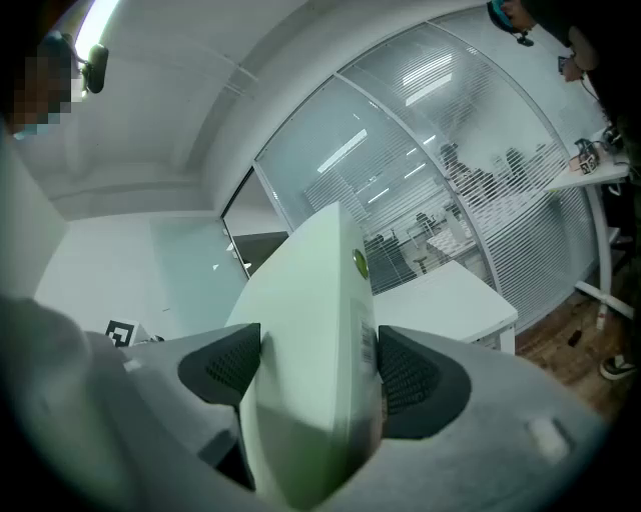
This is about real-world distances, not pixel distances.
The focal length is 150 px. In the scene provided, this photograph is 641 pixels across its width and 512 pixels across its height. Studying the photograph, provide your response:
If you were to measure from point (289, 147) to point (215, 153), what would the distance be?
1.368 m

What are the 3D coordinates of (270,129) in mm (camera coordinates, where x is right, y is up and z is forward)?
(-433, 1127, 1111)

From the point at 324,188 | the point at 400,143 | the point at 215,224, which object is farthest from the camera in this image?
the point at 215,224

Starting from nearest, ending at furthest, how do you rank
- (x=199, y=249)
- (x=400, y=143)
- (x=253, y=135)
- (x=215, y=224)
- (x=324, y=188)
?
(x=400, y=143) < (x=324, y=188) < (x=253, y=135) < (x=199, y=249) < (x=215, y=224)

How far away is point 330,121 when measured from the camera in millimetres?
879

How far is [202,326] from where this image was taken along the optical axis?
114.8cm

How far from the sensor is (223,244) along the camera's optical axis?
165.0 centimetres

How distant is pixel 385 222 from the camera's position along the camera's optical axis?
2.825 feet

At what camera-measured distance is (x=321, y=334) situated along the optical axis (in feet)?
0.219

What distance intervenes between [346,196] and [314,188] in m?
0.248

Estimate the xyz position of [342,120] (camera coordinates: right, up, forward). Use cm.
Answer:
(15.9, 92.1, 83.9)

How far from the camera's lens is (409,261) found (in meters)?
0.829

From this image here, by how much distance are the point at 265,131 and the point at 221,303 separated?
1.739m

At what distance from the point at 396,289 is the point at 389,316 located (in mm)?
293

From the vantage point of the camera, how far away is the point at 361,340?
7.1 centimetres

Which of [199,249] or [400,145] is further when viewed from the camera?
[199,249]

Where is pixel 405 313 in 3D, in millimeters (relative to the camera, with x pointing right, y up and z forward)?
(353, -245, 550)

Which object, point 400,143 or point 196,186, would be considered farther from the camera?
point 196,186

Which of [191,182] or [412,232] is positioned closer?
[412,232]

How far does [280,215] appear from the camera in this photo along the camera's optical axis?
122.7 centimetres

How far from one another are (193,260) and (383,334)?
185.6 centimetres

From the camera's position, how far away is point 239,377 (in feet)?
0.201

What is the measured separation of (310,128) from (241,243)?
2127 millimetres
